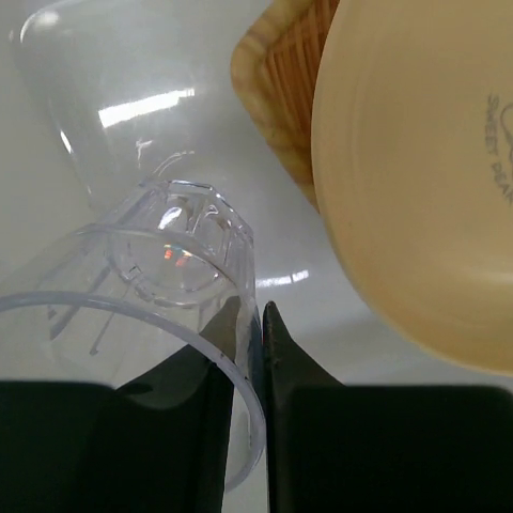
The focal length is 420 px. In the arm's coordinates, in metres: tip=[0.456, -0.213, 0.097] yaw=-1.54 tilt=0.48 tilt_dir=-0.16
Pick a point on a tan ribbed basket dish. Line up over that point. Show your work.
Tan ribbed basket dish: pixel (278, 56)
Going straight down, the gripper lands at: (242, 236)
Gap right in the picture: about 0.013 m
Gap up in the picture: about 0.082 m
Picture right, in the arm's axes = (cos(yaw), sin(yaw)) = (cos(-1.54), sin(-1.54)) = (0.031, -1.000)
Picture up, in the arm's axes = (-sin(yaw), cos(yaw)) = (1.000, 0.031)
Move = gap right * picture right + gap up * picture up = 0.013 * (0.031, -1.000) + 0.082 * (1.000, 0.031) = (0.082, -0.010) m
New position = tip + move = (0.456, -0.213) + (0.082, -0.010) = (0.538, -0.223) m
Distance to move = sqrt(0.082^2 + (-0.010)^2) = 0.083 m
Lined up before the move (within 0.02 m)? 0.083 >= 0.02, so no
